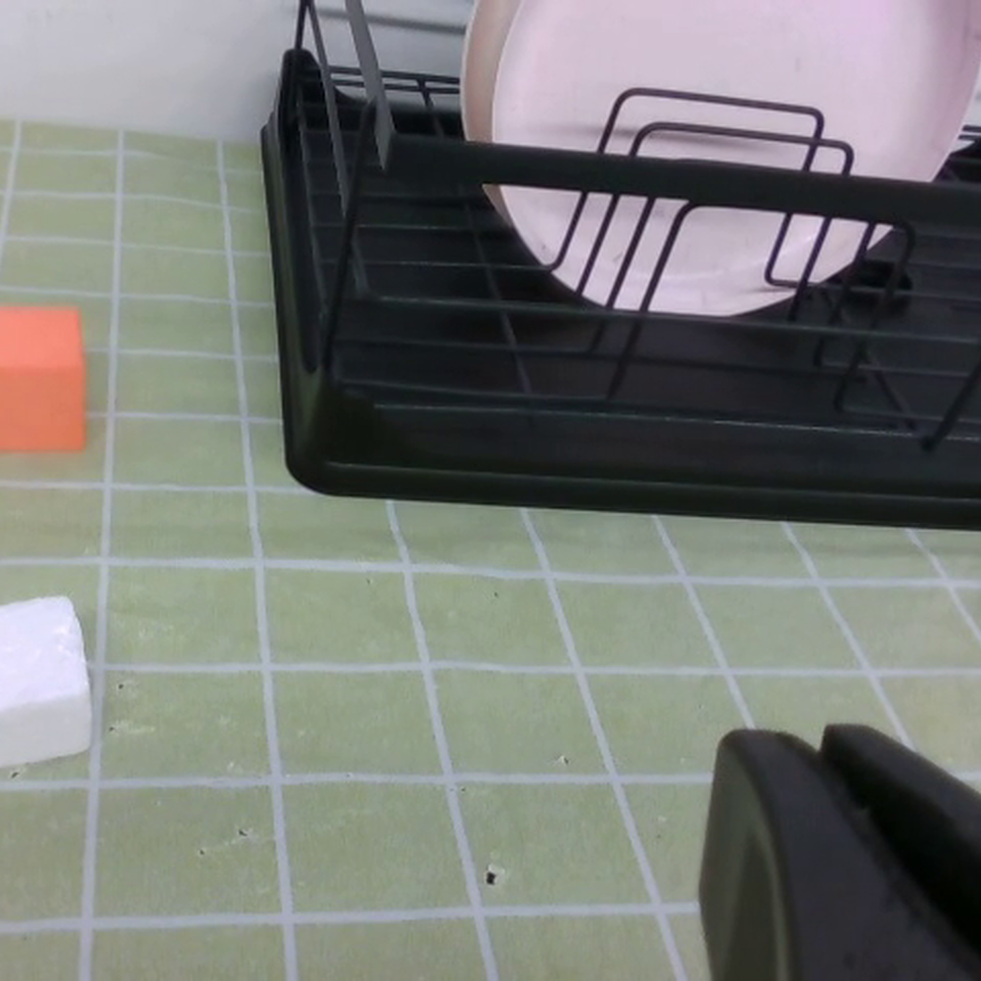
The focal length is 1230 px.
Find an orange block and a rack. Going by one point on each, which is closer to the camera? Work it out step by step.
Orange block: pixel (29, 352), depth ≈ 41.3 cm
Rack: pixel (413, 256), depth ≈ 54.0 cm
Compare the depths: 41.3 < 54.0
Closer: orange block
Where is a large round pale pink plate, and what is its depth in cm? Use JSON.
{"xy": [888, 66], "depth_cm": 49.8}
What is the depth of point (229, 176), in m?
0.615
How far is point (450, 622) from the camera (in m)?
0.388
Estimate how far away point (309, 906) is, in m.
0.308
